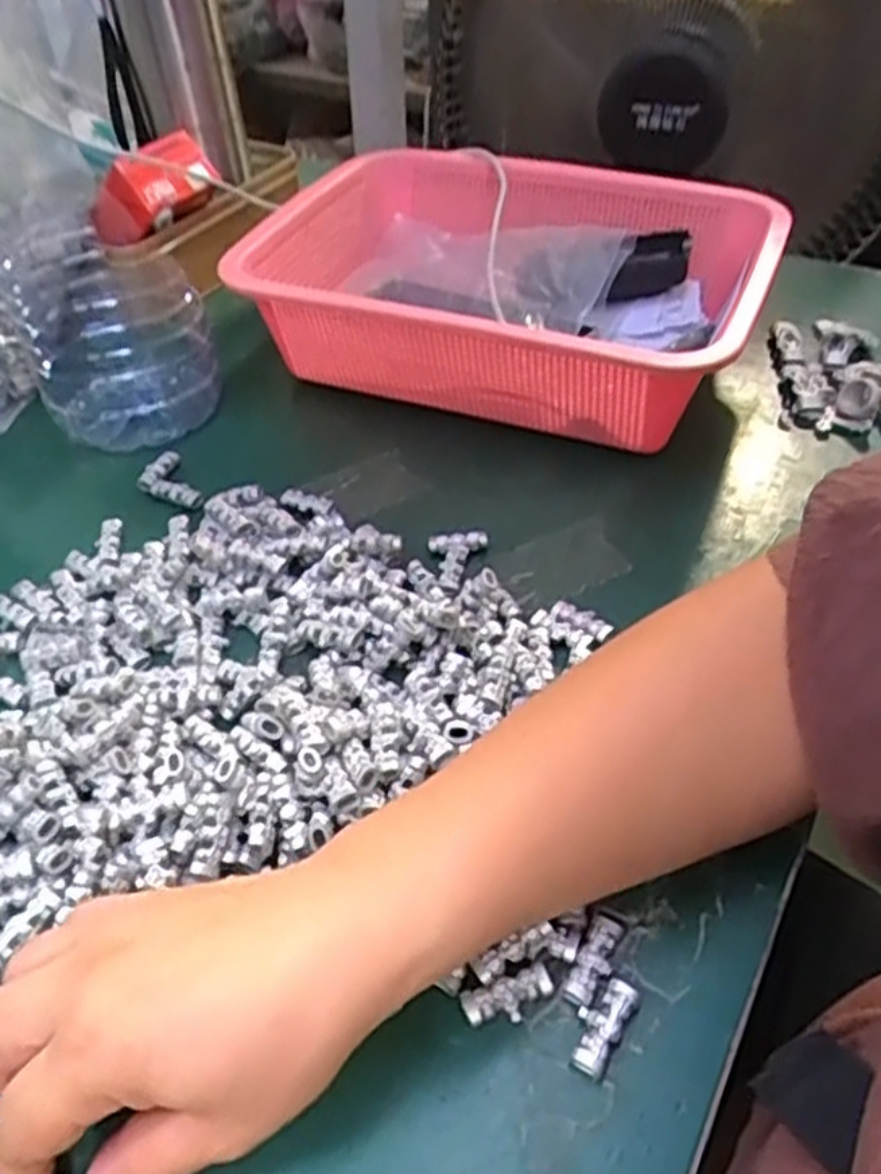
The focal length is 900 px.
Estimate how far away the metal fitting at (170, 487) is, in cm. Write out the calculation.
Opposite edges: (161, 453), (195, 511)
Actual size ≈ 3.7 cm
Apparent size = sqrt((195 - 161)^2 + (511 - 453)^2) = 67 px
Distance from the camera = focal length * actual size / apparent size = 900 * 3.7 / 67 = 49.7 cm
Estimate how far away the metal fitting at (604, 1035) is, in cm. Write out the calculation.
Opposite edges: (623, 979), (577, 1071)
Actual size ≈ 3.3 cm
Apparent size = sqrt((623 - 577)^2 + (1071 - 979)^2) = 103 px
Distance from the camera = focal length * actual size / apparent size = 900 * 3.3 / 103 = 28.8 cm
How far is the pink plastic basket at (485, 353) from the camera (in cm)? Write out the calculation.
Opposite edges: (229, 249), (738, 357)
Actual size ≈ 32.5 cm
Apparent size = sqrt((738 - 229)^2 + (357 - 249)^2) = 520 px
Distance from the camera = focal length * actual size / apparent size = 900 * 32.5 / 520 = 56.2 cm
